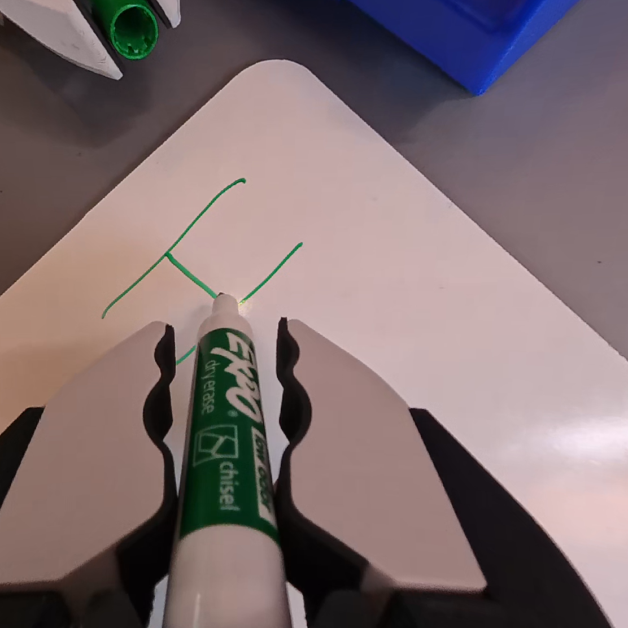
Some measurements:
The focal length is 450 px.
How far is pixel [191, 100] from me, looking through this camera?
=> It's 19.9 centimetres away.
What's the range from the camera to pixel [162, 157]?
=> The camera is 19.3 centimetres from pixel [162, 157].
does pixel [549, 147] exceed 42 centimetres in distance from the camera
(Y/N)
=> N
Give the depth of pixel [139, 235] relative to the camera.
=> Approximately 18.5 centimetres.
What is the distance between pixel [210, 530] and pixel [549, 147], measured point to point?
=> ~18.3 centimetres
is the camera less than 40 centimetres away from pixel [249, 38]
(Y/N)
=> Y
